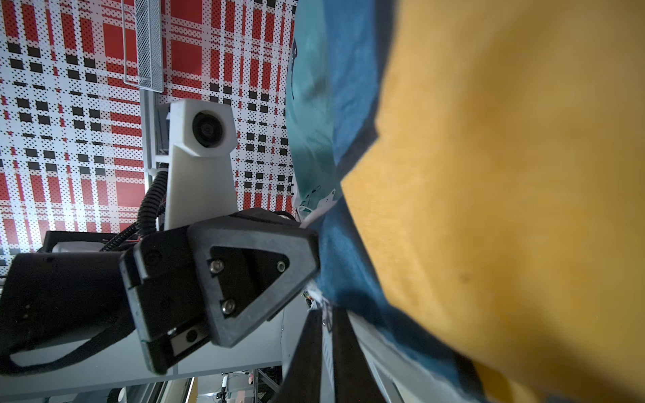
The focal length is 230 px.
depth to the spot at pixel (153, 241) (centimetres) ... 11.7
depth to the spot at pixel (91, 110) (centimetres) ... 55.6
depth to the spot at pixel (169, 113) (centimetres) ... 14.5
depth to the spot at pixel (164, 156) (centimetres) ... 15.1
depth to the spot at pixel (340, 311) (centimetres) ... 8.9
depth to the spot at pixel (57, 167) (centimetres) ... 56.6
